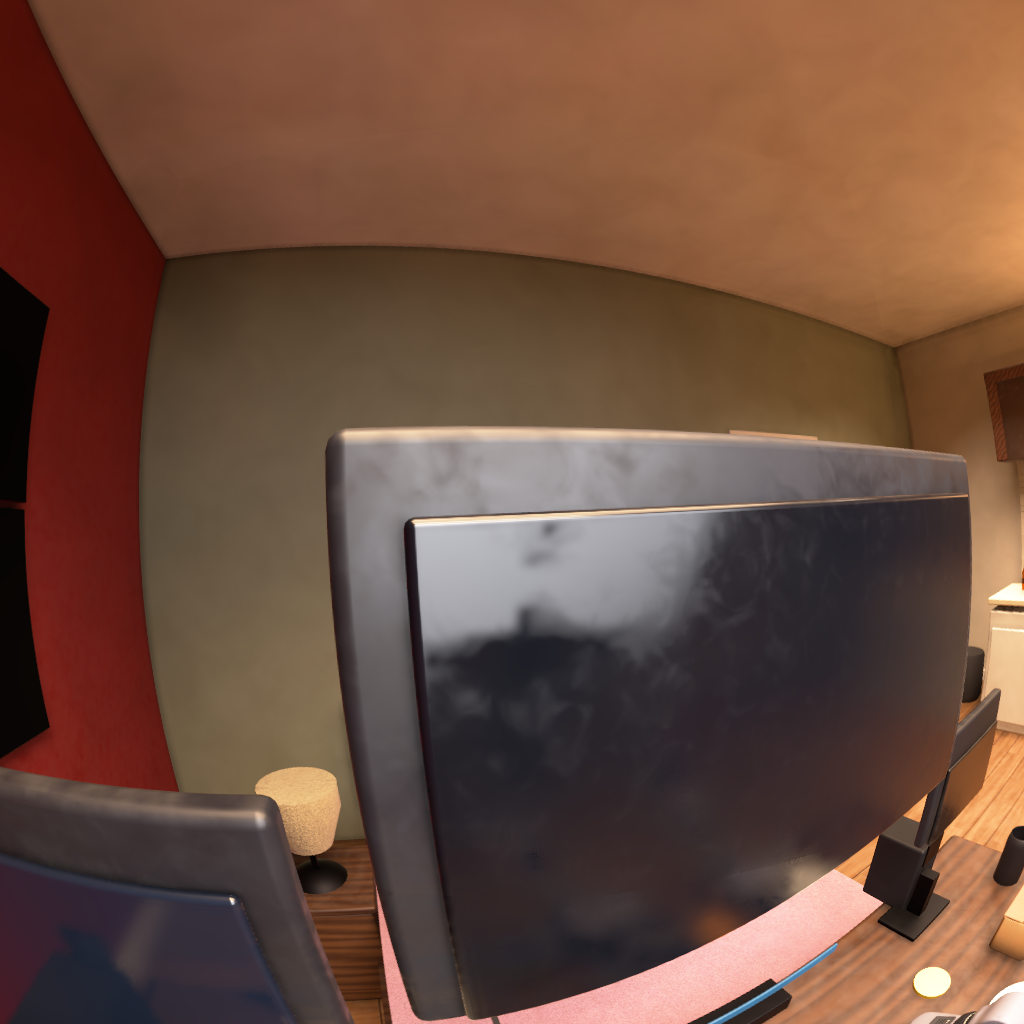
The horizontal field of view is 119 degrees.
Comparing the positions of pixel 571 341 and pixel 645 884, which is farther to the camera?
pixel 571 341

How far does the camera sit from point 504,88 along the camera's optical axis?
1.312 metres

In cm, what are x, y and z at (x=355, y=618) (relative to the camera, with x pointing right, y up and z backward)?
(-7.9, -5.4, -23.7)

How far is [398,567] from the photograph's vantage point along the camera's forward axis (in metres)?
0.244

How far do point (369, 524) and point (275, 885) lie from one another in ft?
0.656

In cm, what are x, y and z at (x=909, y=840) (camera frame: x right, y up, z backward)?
(82.4, -68.1, -61.3)

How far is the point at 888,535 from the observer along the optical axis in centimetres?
34.9

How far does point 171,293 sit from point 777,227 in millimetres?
3327

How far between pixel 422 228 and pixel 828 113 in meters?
2.019

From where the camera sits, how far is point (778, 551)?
0.998ft

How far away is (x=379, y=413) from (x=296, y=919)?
2308 mm

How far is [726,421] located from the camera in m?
2.912

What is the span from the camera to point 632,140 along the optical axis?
159.7cm

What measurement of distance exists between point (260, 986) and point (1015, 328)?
5.219m

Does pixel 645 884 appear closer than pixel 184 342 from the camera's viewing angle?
Yes

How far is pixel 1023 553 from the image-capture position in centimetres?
245.4

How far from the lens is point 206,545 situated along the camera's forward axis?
80.31 inches

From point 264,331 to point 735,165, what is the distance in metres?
2.412

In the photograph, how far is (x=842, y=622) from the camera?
324 mm

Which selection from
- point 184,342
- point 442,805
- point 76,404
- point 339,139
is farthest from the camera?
point 184,342

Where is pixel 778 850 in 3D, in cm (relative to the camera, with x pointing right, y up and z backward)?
(22.4, -28.5, -30.2)

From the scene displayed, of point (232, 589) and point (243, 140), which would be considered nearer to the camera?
point (243, 140)

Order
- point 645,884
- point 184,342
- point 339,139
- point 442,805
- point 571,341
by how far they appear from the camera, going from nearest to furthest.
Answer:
point 442,805 → point 645,884 → point 339,139 → point 184,342 → point 571,341
